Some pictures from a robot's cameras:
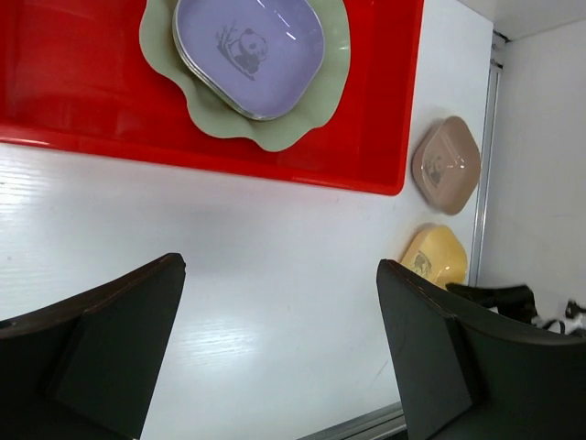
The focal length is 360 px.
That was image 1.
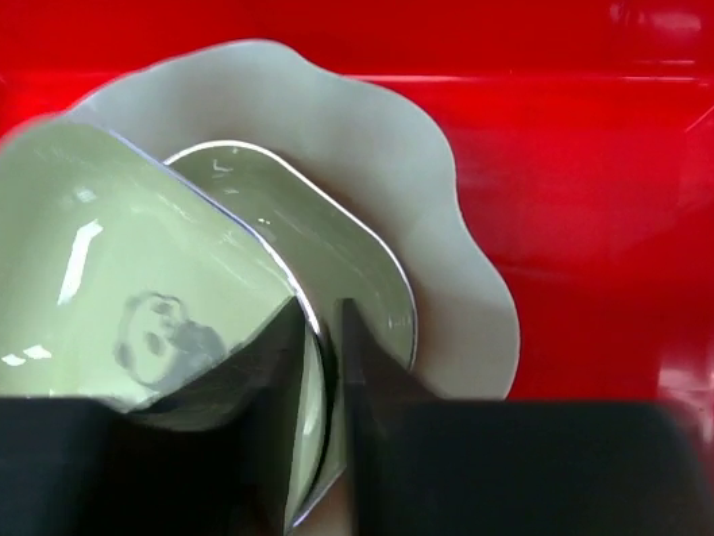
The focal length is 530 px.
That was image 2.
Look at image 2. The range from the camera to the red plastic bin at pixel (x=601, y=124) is 0.225 m.
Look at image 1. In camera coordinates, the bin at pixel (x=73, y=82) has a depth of 0.320 m.
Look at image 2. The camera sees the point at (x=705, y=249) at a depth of 0.211 m.
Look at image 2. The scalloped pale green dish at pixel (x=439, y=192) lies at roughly 0.175 m from the camera.
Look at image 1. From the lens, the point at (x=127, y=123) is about 0.347 m away.
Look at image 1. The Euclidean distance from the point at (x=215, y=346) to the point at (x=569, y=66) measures 0.783 m.
